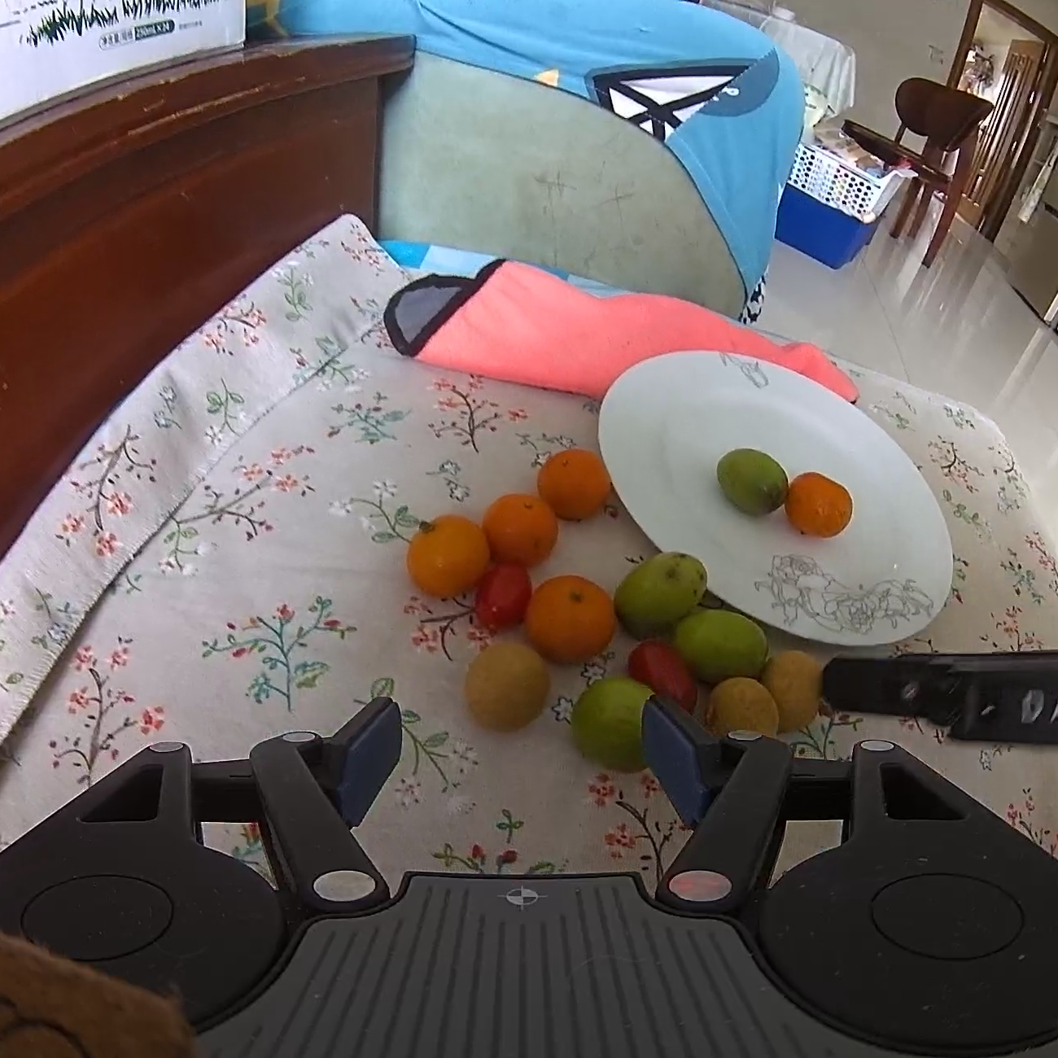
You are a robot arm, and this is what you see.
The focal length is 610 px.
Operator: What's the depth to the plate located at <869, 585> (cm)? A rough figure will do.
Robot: 26 centimeters
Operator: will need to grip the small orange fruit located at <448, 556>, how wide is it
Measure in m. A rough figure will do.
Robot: 0.03 meters
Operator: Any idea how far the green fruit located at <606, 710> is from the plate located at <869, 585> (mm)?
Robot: 160 millimeters
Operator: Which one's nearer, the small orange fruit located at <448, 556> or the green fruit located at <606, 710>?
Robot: The green fruit
